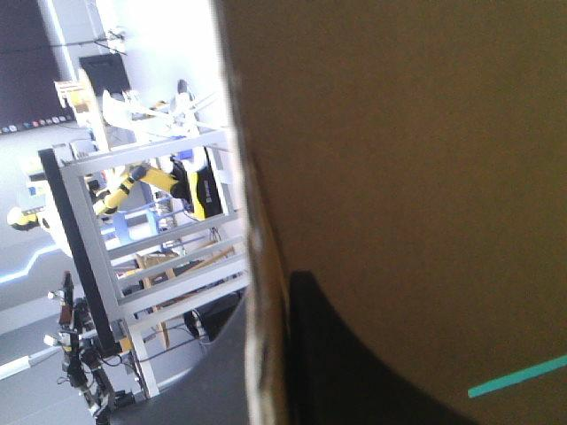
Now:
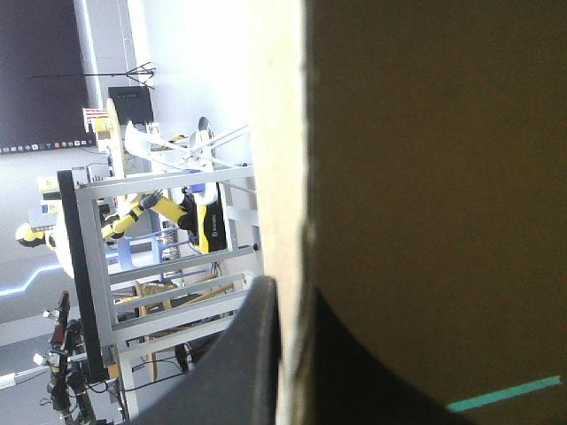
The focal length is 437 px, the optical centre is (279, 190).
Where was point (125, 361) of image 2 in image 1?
[136, 333]
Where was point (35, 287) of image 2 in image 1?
[36, 269]
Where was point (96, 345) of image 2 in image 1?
[104, 321]
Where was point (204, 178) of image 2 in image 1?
[190, 143]
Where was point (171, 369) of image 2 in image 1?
[182, 336]
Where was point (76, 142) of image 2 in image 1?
[55, 119]
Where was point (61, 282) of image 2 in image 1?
[61, 263]
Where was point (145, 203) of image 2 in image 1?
[134, 175]
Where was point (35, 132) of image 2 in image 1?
[11, 112]
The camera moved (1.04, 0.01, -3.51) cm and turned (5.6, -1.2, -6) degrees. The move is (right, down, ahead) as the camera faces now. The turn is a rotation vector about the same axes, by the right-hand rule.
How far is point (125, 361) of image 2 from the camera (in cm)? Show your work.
Match in image 1: (136, 333)
Lens distortion: small
Corrected for the turn = (136, 333) rotated by (-5.6, 1.2, 6) degrees = (124, 365)
Parallax in y = 365 − 361 = 4 px, too small to triangulate
Depth ≈ 148.8 cm
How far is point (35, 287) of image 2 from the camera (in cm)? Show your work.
Match in image 1: (36, 269)
Lens distortion: small
Corrected for the turn = (36, 269) rotated by (-5.6, 1.2, 6) degrees = (34, 287)
Parallax in x = 34 − 35 = -1 px, too small to triangulate
Depth ≈ 393.4 cm
